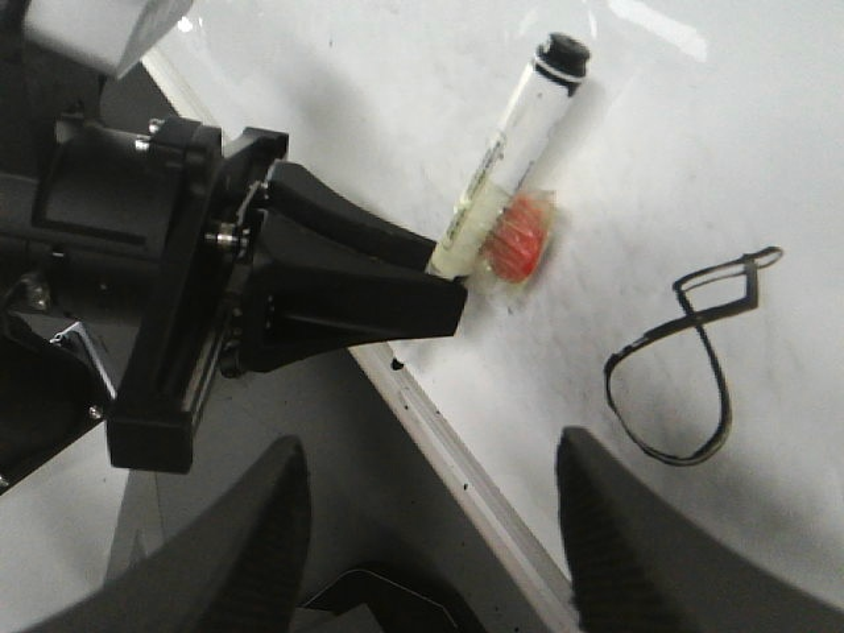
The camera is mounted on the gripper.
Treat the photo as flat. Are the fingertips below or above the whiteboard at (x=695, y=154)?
Below

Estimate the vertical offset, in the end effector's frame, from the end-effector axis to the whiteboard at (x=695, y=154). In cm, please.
4.6 centimetres up

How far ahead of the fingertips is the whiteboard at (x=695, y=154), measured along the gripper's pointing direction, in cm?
8.5 centimetres

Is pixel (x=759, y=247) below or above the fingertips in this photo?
Above

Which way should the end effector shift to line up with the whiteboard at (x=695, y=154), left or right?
Right

